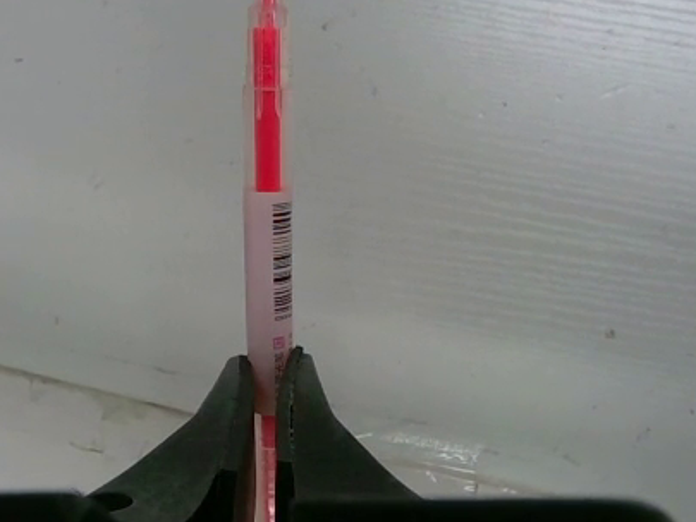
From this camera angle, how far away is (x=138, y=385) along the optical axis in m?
0.305

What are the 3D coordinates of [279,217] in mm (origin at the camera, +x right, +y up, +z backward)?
(-14, 9, -137)

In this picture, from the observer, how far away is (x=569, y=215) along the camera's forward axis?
0.276m

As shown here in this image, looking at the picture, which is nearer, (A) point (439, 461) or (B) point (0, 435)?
(A) point (439, 461)

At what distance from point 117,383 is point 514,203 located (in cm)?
19.3

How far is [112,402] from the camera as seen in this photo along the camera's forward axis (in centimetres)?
30.7

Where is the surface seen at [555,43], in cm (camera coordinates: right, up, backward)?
(8.0, 8.4, -27.2)

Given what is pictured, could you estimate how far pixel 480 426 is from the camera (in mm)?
287

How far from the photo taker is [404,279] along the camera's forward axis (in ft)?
0.938

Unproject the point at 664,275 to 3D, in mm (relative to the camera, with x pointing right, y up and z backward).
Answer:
(123, -6, -273)

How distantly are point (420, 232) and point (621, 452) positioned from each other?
0.396 ft

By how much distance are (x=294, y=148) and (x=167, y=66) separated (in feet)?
0.220

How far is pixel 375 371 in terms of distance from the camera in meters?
0.291

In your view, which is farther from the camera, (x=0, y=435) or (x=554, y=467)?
(x=0, y=435)

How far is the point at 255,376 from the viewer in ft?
0.420

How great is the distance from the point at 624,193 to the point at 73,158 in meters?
0.234

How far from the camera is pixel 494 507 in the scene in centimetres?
3.4

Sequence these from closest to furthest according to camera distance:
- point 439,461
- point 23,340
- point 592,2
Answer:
point 592,2, point 439,461, point 23,340

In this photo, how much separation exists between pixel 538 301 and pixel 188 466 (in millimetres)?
218

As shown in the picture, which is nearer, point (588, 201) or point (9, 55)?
point (588, 201)

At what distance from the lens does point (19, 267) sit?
30.8cm

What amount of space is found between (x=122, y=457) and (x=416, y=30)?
0.230 metres

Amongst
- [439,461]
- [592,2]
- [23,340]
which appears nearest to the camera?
[592,2]
